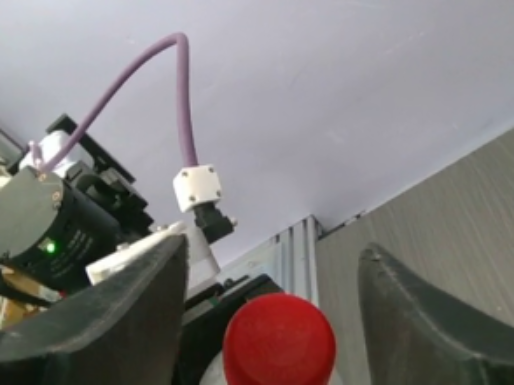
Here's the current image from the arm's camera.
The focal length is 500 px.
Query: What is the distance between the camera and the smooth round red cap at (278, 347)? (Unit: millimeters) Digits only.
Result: 129
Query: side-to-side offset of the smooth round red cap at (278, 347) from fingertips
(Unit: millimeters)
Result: right: 3
